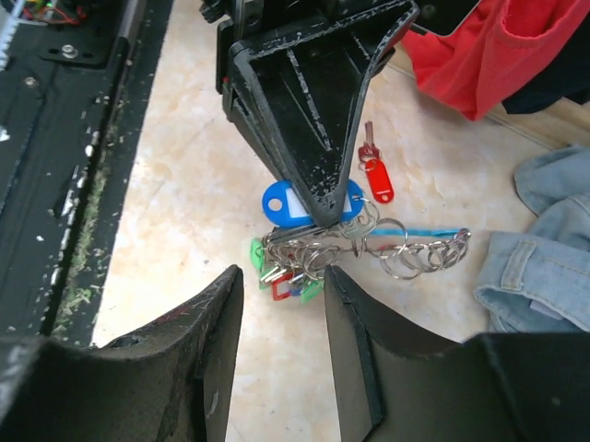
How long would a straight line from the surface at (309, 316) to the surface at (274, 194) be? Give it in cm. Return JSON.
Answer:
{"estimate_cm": 18.6}
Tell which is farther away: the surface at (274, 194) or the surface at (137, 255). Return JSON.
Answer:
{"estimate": "surface at (137, 255)"}
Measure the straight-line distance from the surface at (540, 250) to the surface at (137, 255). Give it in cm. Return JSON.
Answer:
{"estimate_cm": 34.6}
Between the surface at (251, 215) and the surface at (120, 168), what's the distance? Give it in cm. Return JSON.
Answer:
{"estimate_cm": 14.2}
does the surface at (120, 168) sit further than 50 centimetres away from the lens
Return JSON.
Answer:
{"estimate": false}
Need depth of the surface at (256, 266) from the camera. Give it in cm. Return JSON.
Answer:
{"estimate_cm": 33.0}
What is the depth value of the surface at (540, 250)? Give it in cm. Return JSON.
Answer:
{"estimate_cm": 29.4}
